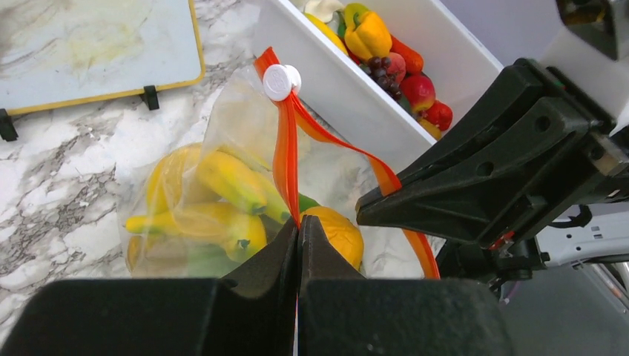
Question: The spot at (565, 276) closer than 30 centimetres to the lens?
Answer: no

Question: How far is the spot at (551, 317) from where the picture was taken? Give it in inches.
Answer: 24.9 inches

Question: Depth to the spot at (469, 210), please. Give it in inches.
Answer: 7.8 inches

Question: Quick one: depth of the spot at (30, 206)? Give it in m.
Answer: 0.336 metres

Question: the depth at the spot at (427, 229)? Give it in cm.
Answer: 21.0 centimetres

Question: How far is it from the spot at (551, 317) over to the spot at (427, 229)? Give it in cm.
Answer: 62.4 centimetres

